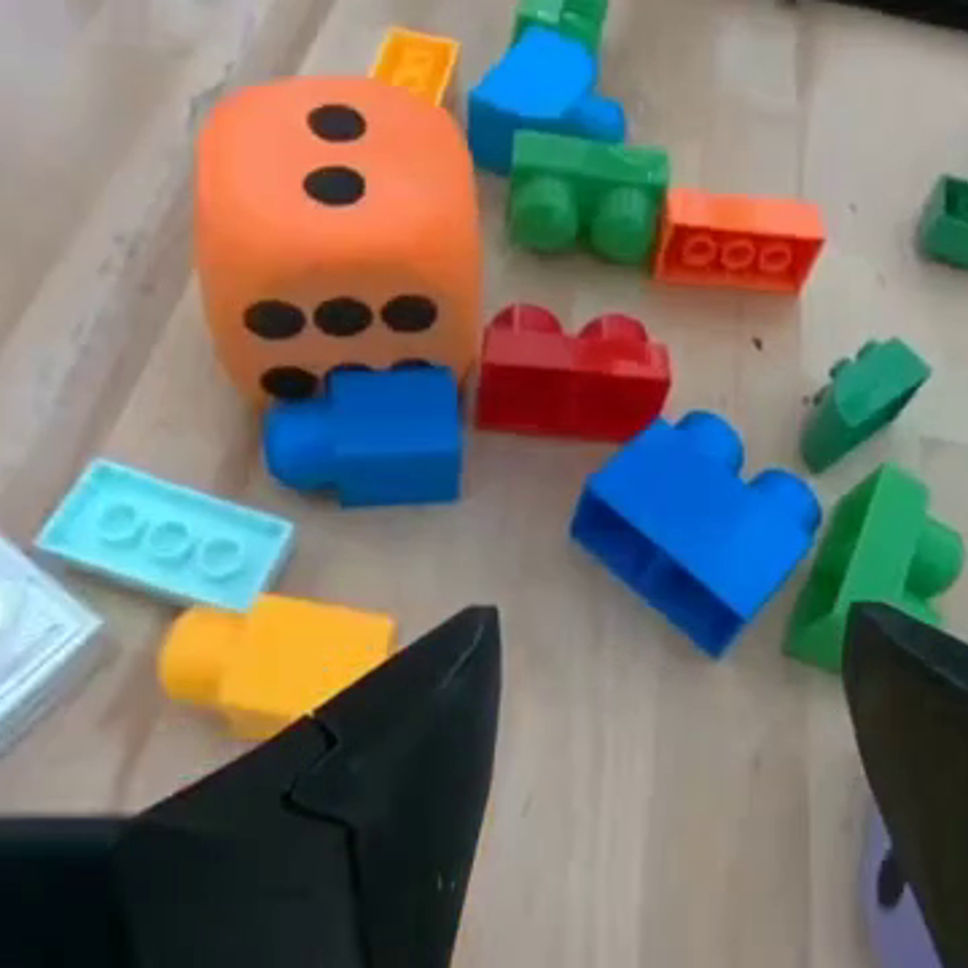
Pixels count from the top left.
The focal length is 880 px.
Moving 26 centimeters along the pointing direction, do the gripper's fingertips undershoot the blue block at pixel (703, 536)? Answer yes or no.
no
Determine if the blue block at pixel (703, 536) sits right or left of the orange die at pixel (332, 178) in the picture.
right
To put the orange block at pixel (738, 240) where the orange die is, should it go right or left in the photo?
left
in the photo, does the blue block at pixel (703, 536) have to go down or up to get to the orange block at pixel (738, 240)?
up
Is advancing the gripper 60 centimeters too little to take its fingertips up to the orange block at pixel (738, 240)? Answer yes or no.
no
As the frame is displayed, does the blue block at pixel (703, 536) sit down or up from the orange die?
down
